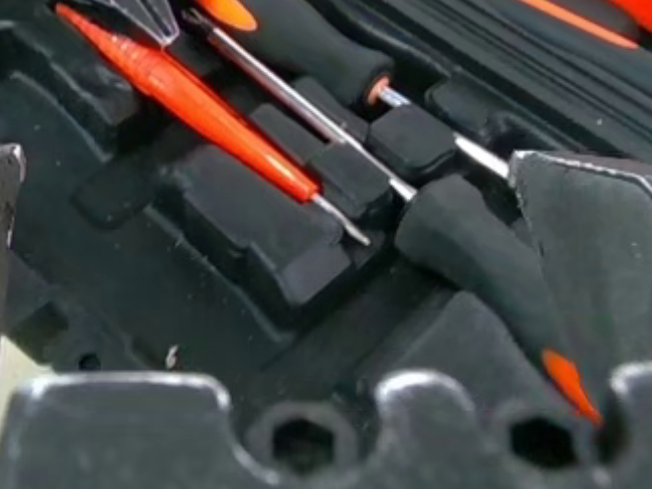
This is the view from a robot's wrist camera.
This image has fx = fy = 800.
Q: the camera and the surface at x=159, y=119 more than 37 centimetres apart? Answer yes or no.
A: No.
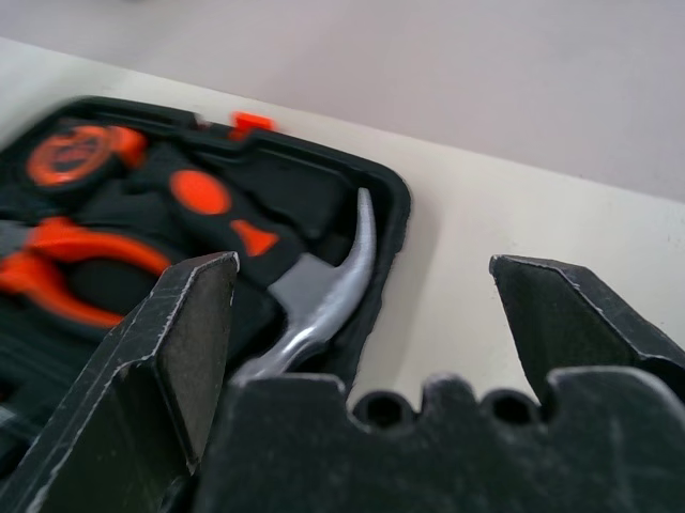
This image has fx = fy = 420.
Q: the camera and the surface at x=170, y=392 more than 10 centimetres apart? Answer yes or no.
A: No.
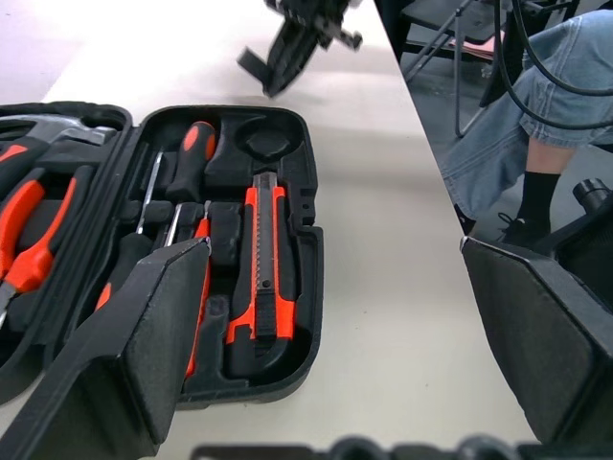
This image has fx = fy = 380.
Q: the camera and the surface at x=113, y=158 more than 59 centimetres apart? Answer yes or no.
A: No.
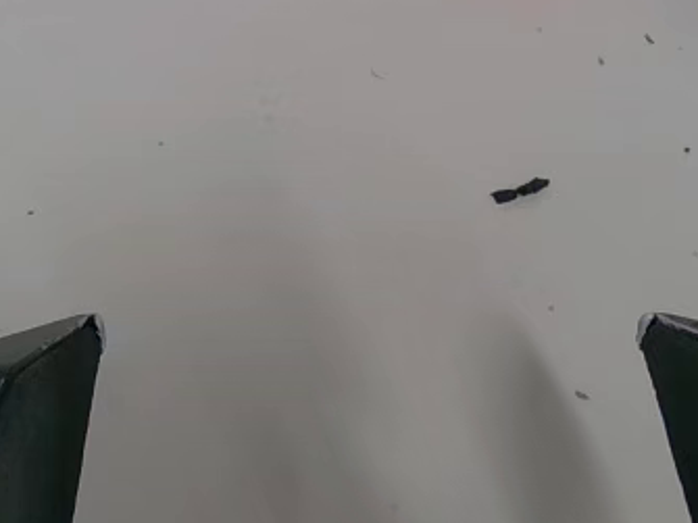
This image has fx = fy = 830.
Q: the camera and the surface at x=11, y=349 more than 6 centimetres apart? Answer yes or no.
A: Yes.
